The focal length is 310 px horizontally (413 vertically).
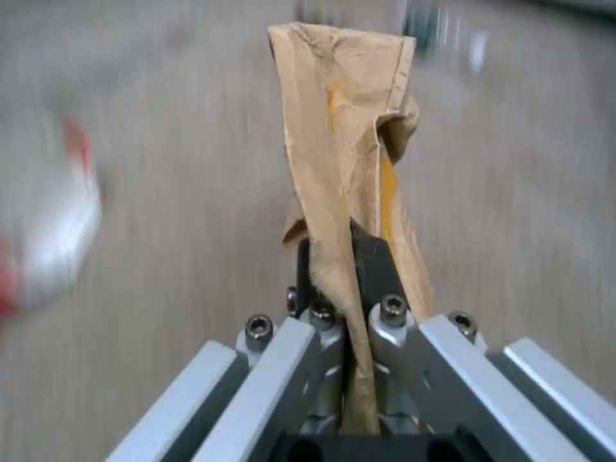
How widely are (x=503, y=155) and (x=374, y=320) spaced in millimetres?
383

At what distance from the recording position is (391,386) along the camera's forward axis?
0.093 m

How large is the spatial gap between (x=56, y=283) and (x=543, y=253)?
1.368ft

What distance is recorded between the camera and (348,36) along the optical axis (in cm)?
15.7

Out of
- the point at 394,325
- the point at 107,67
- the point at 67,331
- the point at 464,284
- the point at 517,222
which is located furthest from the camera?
the point at 107,67

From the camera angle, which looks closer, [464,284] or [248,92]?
[464,284]

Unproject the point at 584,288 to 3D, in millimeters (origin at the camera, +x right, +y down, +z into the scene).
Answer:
(248, 38, 278)

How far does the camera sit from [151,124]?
34.8 cm

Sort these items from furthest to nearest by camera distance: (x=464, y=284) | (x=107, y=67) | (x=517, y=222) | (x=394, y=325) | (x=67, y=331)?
(x=107, y=67)
(x=517, y=222)
(x=464, y=284)
(x=67, y=331)
(x=394, y=325)

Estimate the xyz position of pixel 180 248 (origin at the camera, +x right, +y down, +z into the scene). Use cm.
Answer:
(-10.5, 1.0, 25.6)

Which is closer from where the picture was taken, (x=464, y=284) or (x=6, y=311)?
(x=6, y=311)

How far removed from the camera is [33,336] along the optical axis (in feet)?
0.668

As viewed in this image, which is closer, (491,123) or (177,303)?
(177,303)

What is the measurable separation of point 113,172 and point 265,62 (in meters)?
0.251

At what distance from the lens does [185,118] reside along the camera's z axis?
360 millimetres

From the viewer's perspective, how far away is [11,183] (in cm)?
27.7

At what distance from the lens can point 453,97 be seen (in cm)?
46.4

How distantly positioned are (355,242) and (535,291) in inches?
9.41

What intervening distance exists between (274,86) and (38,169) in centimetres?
26.7

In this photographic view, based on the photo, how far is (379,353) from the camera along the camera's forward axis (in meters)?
0.091

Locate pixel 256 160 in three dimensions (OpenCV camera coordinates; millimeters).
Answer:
(-55, -57, 330)

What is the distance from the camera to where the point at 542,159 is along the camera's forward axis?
39.1cm

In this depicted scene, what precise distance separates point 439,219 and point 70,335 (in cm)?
31.3
